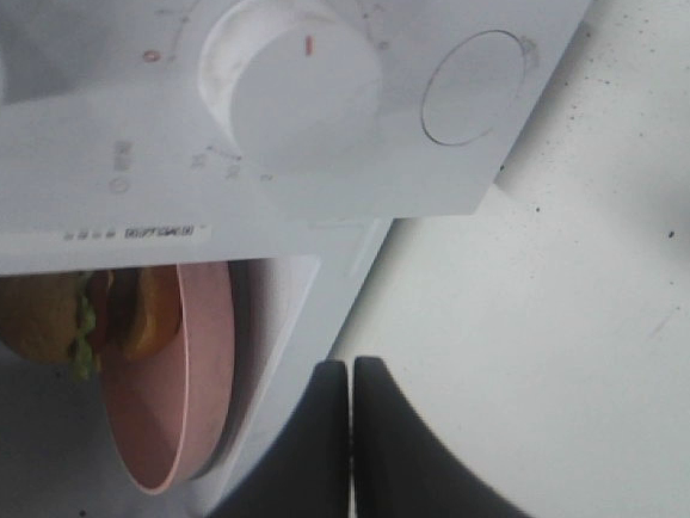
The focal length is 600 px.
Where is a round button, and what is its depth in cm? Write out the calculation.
Pixel: (289, 75)
Edges: (223, 16), (352, 145)
Size in pixels = √((352 − 223)² + (145 − 16)²) = 182 px
Physical size ≈ 3.8 cm
Depth = focal length × physical size ÷ size in pixels = 600 × 3.8 ÷ 182 = 12.5 cm
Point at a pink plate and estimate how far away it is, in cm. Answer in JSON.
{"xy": [166, 400], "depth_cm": 36.9}
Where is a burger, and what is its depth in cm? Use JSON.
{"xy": [55, 318], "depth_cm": 31.3}
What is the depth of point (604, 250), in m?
0.181
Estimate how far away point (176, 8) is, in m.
0.113
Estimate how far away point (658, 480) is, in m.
0.169
